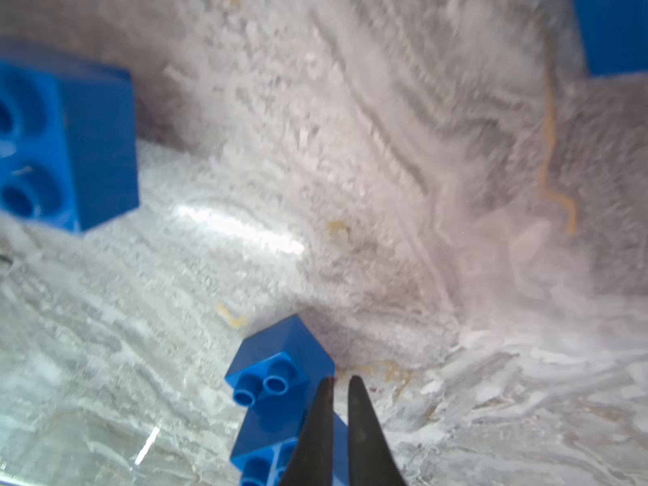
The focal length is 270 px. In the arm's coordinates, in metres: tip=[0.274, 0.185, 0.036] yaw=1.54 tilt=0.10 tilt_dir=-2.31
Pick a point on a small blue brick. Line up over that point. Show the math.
Small blue brick: at (43, 156)
Going straight down, the gripper lands at: (343, 336)
Gap right in the picture ~ -0.061 m
Gap up in the picture ~ 0.076 m
Picture right, in the arm's axes = (cos(yaw), sin(yaw)) = (cos(1.54), sin(1.54)) = (0.031, 1.000)
Picture up, in the arm's axes = (-sin(yaw), cos(yaw)) = (-1.000, 0.031)
Move = gap right * picture right + gap up * picture up = -0.061 * (0.031, 1.000) + 0.076 * (-1.000, 0.031) = (-0.078, -0.059) m
Target = tip + move = (0.274, 0.185) + (-0.078, -0.059) = (0.196, 0.126) m
Length of the move = sqrt((-0.078)**2 + (-0.059)**2) = 0.098 m
Lined up already (within 0.02 m)? 0.098 >= 0.02, so no
